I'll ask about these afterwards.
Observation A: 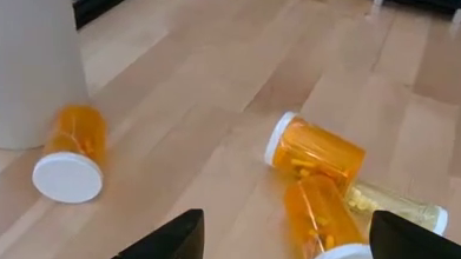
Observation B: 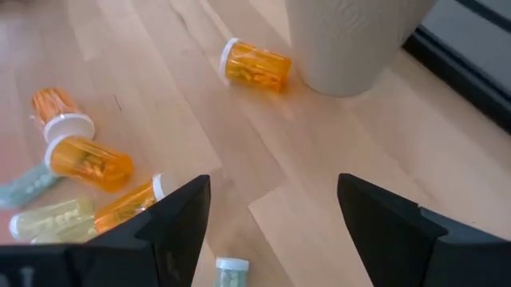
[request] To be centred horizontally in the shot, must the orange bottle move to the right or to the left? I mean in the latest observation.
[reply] right
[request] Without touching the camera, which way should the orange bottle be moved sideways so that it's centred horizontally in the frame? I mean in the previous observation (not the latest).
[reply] right
